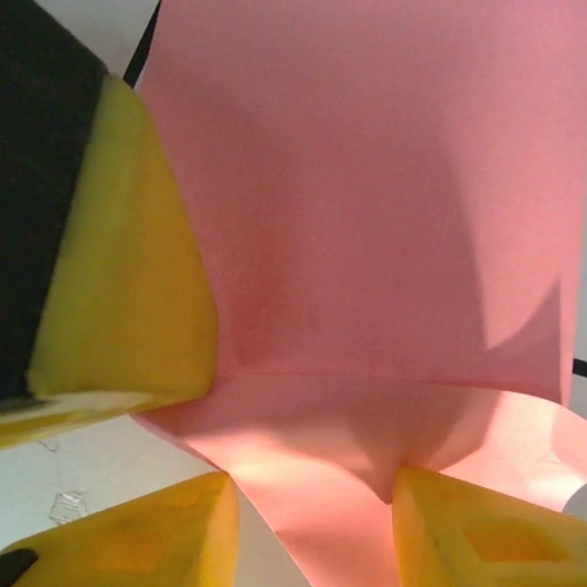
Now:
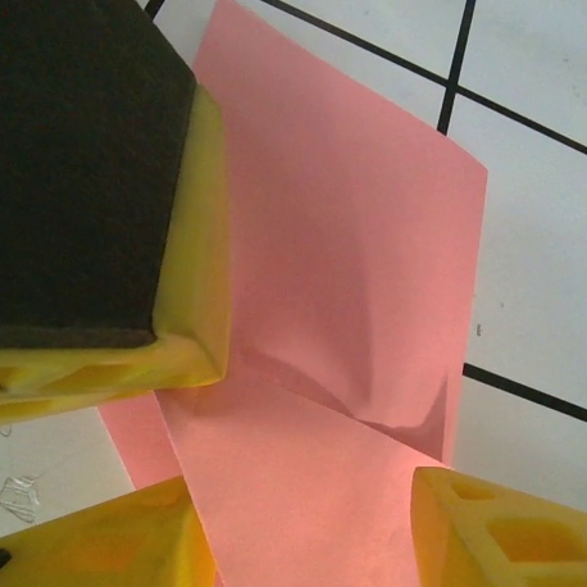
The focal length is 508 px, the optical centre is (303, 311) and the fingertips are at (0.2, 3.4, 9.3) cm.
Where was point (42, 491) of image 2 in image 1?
[91, 505]
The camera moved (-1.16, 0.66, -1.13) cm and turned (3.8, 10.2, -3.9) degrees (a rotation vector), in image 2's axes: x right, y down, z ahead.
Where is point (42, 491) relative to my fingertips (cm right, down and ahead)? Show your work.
Match in image 1: (91, 505)
Lens distortion: small
Without the rotation = (91, 505) rotated by (-3.8, -10.2, 3.9) degrees = (-50, 547)
Disparity in x = -50 - 42 = -92 px
Pixels from centre = -50 - 303 = -353 px
Depth = (focal length × move right - pixels from centre × move ahead) / disparity = (508 × (-1.16) - (-353) × (-1.13)) / (-92) = (-589.28 - 398.89) / (-92) = -988.17 / (-92) = 10.7 cm
Right of the camera = (x - centre x) × depth / focal length = (42 - 303) × 10.7 / 508 = -5.5 cm
Down from the camera = (y - centre y) × depth / focal length = (491 - 311) × 10.7 / 508 = 3.8 cm
Offset = (right, down, depth) - fingertips = (-5.5, 3.8, 10.7) - (0.2, 3.4, 9.3) = (-5.7, 0.4, 1.4) cm
Would closing now pinch that exact spot? no
